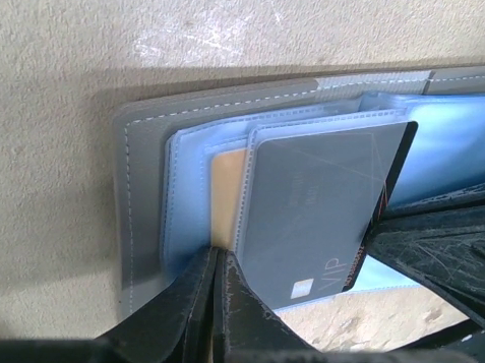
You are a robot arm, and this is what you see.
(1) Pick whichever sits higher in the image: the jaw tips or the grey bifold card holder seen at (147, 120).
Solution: the grey bifold card holder seen at (147, 120)
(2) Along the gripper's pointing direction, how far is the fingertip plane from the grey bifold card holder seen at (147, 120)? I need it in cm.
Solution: 0.7 centimeters
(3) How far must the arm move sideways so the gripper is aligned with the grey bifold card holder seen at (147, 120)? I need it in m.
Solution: left: 0.016 meters
